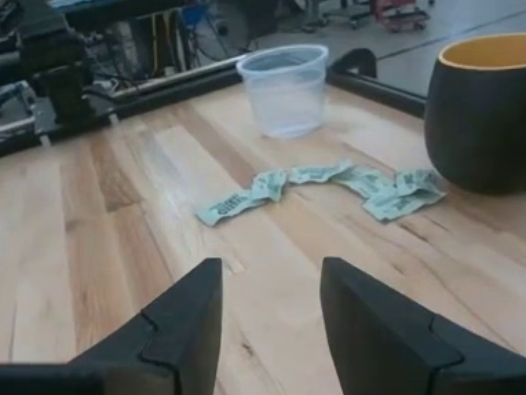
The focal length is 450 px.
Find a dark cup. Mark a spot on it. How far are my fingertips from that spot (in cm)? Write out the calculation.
Where the fingertips would meet: at (274, 273), depth ≈ 10.9 cm
Dark cup: at (501, 113), depth ≈ 30.4 cm
Forward = object depth − fingertip depth = 30.4 − 10.9 = 19.5 cm
Right of the fingertips ≈ 17.5 cm
Down from the fingertips ≈ -7.6 cm
Straight-line distance = √(forward² + right² + down²) = √(19.5² + 17.5² + (-7.6)²) = 27.3 cm
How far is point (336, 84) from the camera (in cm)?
65.1
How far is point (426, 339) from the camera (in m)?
0.07
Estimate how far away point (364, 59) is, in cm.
66.1
